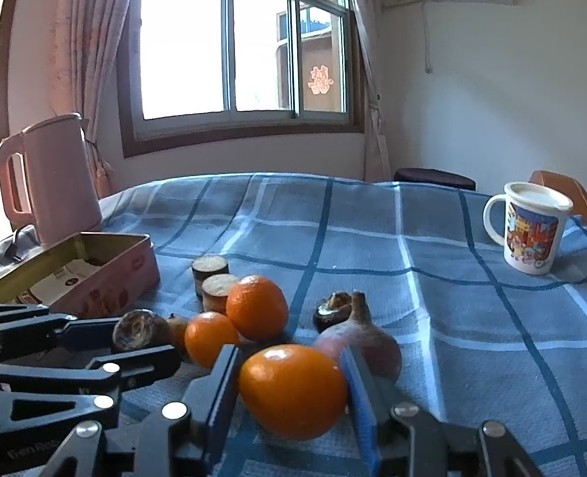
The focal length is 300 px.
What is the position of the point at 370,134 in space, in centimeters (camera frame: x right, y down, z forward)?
(63.6, -87.8, 236.9)

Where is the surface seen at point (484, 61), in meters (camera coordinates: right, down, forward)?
(1.475, -1.442, 1.723)

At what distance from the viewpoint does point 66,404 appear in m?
0.071

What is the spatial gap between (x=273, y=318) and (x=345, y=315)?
0.049 meters

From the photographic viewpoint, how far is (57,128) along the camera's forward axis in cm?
36.6

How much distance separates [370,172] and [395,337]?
95.57 inches

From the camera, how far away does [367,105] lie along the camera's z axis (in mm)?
2305

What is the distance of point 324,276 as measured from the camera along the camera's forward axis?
29.8cm

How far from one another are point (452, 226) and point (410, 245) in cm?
8.7

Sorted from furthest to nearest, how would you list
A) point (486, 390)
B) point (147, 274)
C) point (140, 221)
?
point (140, 221) → point (147, 274) → point (486, 390)

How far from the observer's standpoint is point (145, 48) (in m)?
1.088

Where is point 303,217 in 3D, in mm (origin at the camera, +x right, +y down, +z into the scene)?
(14, -30, 425)

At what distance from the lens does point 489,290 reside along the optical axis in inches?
10.32

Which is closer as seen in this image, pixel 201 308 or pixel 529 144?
pixel 201 308

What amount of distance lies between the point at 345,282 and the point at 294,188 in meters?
0.221

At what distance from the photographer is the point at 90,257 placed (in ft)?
1.114

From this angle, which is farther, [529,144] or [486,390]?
[529,144]

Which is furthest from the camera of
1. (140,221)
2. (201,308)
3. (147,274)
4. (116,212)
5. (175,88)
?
(175,88)

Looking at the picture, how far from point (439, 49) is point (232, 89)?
1.767 meters

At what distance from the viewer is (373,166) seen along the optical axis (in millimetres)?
2441

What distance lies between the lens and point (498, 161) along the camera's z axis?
193.7cm

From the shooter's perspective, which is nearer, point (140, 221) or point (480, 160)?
point (140, 221)

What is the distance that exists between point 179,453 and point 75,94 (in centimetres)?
122.1
